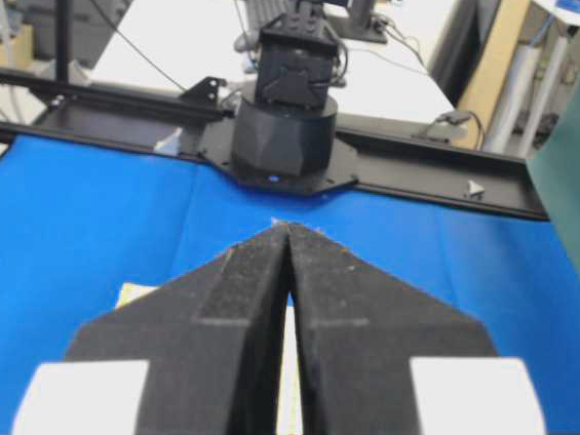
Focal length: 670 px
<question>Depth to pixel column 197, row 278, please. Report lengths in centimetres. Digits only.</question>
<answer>11</answer>
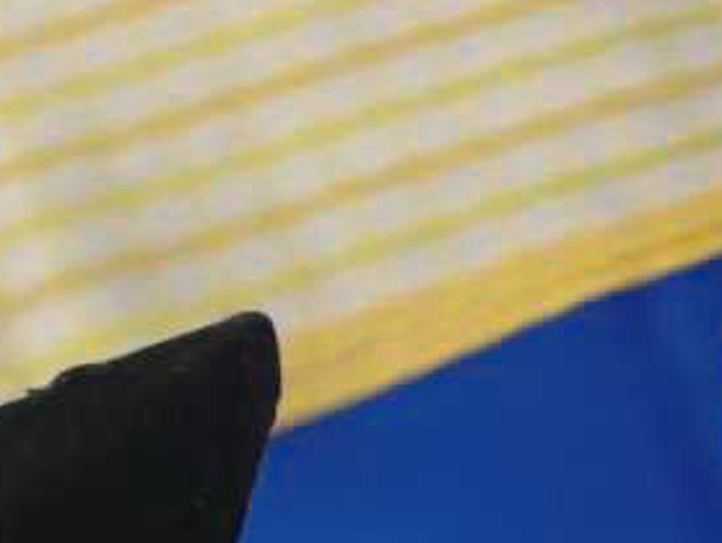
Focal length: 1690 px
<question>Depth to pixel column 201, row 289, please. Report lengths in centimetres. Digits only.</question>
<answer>32</answer>
